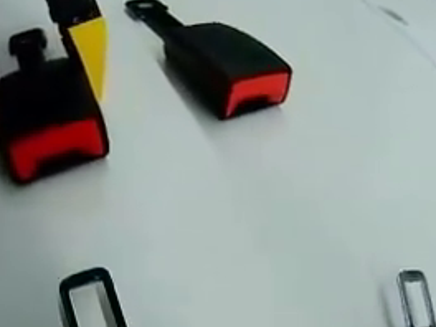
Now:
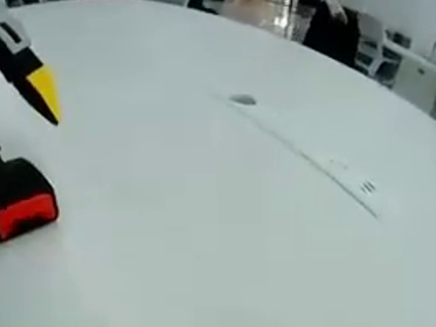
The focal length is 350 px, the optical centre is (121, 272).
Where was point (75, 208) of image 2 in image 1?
hidden
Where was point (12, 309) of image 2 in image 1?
[257, 196]
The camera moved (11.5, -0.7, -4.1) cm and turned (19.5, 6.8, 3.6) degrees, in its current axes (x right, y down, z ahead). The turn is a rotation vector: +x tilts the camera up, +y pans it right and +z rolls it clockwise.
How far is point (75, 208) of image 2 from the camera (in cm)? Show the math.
Match in image 1: hidden, so can't triangulate
Depth ~ 27.8 cm
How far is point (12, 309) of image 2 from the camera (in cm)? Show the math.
Match in image 1: (257, 196)
Lens distortion: too large to triangulate
Depth ~ 21.2 cm
